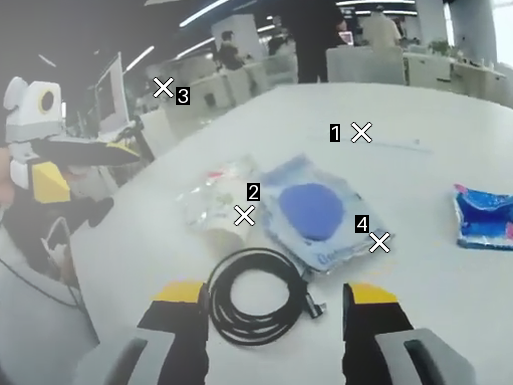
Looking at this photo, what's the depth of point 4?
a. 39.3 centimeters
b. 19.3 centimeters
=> b.
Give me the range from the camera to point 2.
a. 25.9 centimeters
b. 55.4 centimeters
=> a.
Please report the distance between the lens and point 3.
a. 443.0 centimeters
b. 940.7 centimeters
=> a.
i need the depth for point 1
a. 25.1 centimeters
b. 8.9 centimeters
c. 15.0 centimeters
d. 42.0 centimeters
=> d.
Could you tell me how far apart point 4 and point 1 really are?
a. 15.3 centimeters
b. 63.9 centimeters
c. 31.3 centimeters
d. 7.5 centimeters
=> c.
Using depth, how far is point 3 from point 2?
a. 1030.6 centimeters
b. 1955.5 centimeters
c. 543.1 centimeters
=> c.
